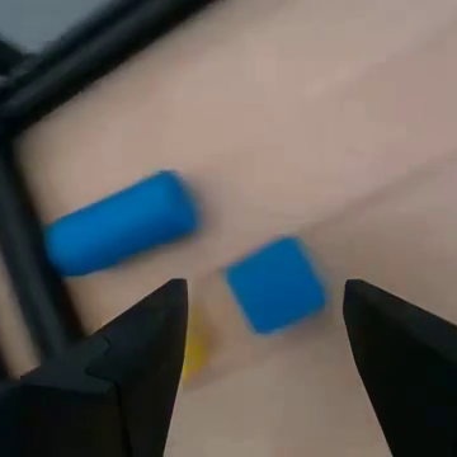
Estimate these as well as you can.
If the hand keeps moving straight where it points, how far until the fingertips are level with the blue block at pixel column 278, row 290?
[A] 7.6 cm
[B] 15.5 cm
[C] 3.7 cm

[C] 3.7 cm

If the hand keeps moving straight where it points, how far until the fingertips are level with the blue cylinder?
[A] 0.7 cm
[B] 3.2 cm
[C] 6.6 cm
[D] 1.5 cm

[C] 6.6 cm

To line the hand up with the blue cylinder, how far left or right, and how far up or down?
[A] 4.4 cm left, 0.4 cm up
[B] 4.4 cm right, 0.4 cm up

[A] 4.4 cm left, 0.4 cm up

